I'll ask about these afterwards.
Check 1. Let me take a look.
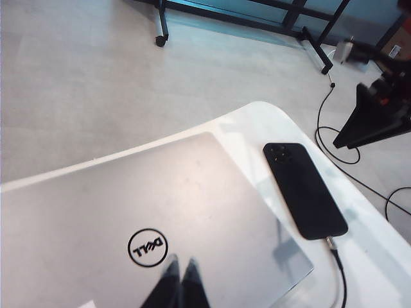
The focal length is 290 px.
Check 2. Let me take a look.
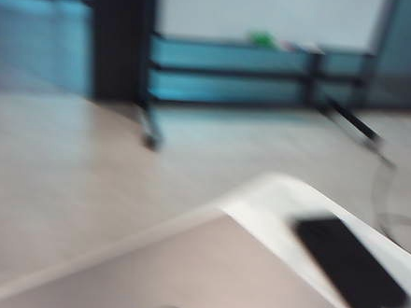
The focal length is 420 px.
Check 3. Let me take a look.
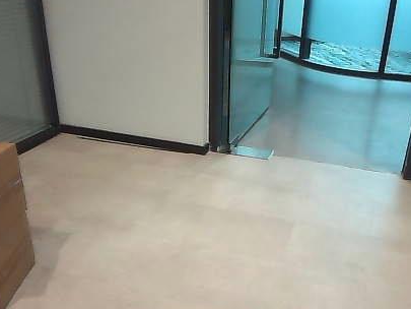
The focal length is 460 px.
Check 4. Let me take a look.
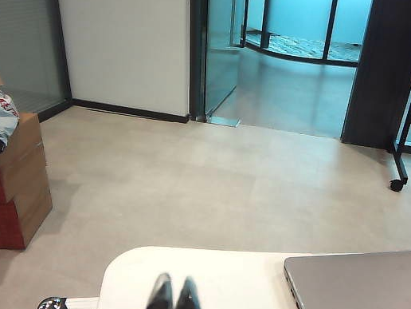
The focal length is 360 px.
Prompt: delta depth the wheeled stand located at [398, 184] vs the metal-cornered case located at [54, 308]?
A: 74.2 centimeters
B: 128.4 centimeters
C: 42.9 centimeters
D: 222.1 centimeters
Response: B

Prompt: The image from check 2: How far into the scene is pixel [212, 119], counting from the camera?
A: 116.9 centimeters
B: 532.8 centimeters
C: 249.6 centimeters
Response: C

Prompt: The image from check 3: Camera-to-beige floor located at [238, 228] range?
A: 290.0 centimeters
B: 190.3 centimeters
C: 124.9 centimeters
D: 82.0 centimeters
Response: B

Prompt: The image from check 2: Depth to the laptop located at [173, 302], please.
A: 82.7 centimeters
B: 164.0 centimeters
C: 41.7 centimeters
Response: C

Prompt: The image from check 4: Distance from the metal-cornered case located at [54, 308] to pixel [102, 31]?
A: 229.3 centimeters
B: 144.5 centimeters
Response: A

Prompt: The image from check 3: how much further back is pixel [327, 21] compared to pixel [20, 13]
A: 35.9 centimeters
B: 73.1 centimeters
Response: B

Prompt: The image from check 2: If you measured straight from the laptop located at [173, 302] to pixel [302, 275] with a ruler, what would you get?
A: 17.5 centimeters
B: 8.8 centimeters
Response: A

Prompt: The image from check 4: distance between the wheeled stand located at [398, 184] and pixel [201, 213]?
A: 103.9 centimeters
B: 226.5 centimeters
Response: A

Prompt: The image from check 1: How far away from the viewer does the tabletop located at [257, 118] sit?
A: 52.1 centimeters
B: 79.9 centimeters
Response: A

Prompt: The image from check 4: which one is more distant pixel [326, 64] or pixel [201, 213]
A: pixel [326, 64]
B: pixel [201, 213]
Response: A

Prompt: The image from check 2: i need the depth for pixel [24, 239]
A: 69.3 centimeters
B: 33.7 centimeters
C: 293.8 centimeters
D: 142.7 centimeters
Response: D

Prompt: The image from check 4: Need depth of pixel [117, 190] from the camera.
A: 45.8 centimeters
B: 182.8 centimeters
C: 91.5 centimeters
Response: B

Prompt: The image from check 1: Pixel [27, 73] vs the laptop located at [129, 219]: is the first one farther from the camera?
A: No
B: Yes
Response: B

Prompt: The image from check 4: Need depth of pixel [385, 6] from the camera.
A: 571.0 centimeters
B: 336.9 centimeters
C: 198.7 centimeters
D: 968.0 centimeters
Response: C

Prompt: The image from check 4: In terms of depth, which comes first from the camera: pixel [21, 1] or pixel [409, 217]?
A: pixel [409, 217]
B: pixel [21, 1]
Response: A

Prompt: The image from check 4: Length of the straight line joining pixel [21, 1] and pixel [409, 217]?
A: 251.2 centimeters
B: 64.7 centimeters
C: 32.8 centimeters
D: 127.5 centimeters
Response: A

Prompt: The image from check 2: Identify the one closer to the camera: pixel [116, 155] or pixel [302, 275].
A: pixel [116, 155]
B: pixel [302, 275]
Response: B

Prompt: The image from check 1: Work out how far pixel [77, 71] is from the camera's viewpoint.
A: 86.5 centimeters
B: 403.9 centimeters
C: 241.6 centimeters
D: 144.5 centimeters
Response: D

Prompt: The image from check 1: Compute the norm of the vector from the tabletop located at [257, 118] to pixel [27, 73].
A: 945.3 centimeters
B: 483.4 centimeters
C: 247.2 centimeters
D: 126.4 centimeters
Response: D

